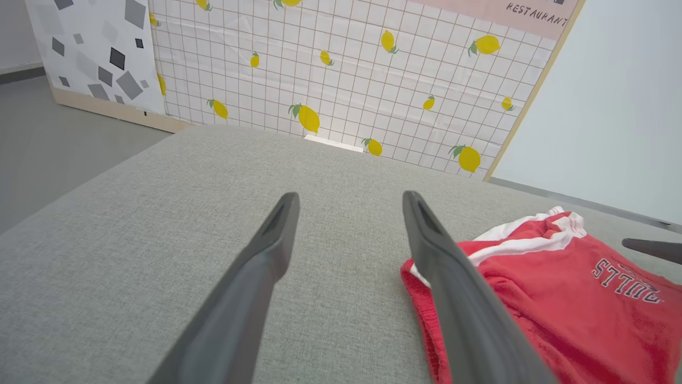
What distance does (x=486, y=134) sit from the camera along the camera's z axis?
0.86 m

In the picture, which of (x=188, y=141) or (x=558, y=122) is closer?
(x=188, y=141)

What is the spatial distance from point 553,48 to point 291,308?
0.95m

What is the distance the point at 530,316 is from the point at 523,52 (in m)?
0.82

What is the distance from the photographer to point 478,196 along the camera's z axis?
0.38 meters

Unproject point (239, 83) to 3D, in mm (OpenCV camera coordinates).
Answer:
(-349, -374, 882)

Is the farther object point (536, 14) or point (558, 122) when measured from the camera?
point (558, 122)

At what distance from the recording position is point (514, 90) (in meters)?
0.77

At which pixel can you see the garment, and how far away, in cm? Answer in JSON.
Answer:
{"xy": [561, 298], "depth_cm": 21.3}

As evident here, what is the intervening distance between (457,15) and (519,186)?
0.77m

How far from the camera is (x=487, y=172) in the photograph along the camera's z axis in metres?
0.93

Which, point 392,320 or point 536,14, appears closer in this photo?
point 392,320

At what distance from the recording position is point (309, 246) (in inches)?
9.49

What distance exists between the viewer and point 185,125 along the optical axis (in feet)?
3.25

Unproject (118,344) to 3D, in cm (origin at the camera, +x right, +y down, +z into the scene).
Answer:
(-13.9, 9.5, 15.9)

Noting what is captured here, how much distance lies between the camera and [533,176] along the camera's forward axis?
3.571ft

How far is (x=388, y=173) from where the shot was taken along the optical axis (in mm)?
383

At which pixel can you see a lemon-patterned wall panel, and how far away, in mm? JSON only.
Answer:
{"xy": [346, 78], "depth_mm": 826}

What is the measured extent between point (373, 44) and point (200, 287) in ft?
2.59
